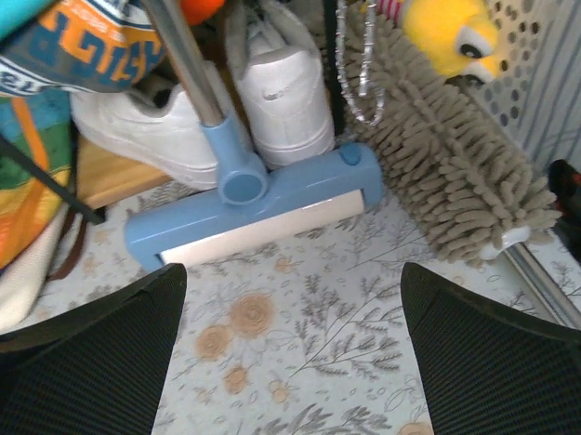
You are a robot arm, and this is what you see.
Query: So which is further, the surface at (175, 270) or the surface at (368, 264)? Answer in a sentence.
Result: Depth comparison of the surface at (175, 270) and the surface at (368, 264): the farther is the surface at (368, 264).
Query: How far away does the surface at (341, 253) sit from the point where this was shot? Answer in a sentence.
Result: The z-distance from the camera to the surface at (341, 253) is 33.3 cm.
Query: Which object lies further away from the lens, the surface at (247, 120) or the surface at (511, 228)? Answer in a sentence.
Result: Out of the surface at (247, 120) and the surface at (511, 228), the one further from the camera is the surface at (247, 120).
Query: From where this photo was taken, how far away is the surface at (336, 157)? Answer in a sentence.
Result: In this image, the depth of the surface at (336, 157) is roughly 30.3 cm.
Query: At what distance from the camera does the surface at (405, 187) appear? Answer in a sentence.
Result: The camera sees the surface at (405, 187) at a depth of 32.9 cm.
Query: how far the surface at (405, 187) from the surface at (175, 270)
Answer in a sentence.
Result: The actual distance between the surface at (405, 187) and the surface at (175, 270) is close to 24.7 cm.
Query: How far off is the surface at (368, 264) from the surface at (511, 228)? Answer in a sentence.
Result: The surface at (368, 264) lies at a distance from the surface at (511, 228) of about 11.6 cm.
